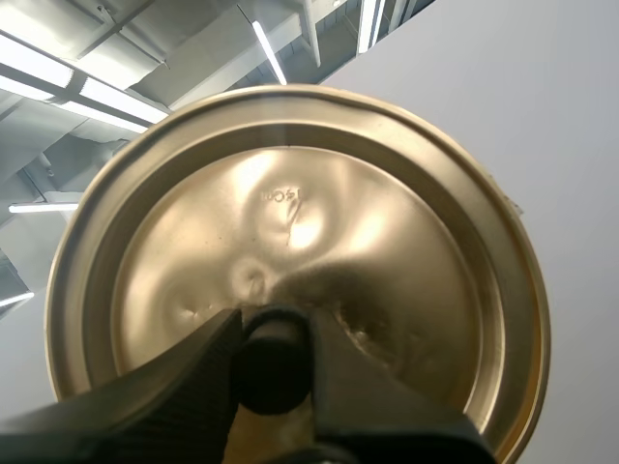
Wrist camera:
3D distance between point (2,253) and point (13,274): 0.19 m.
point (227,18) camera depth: 2.65 m.
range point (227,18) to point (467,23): 2.57 m.
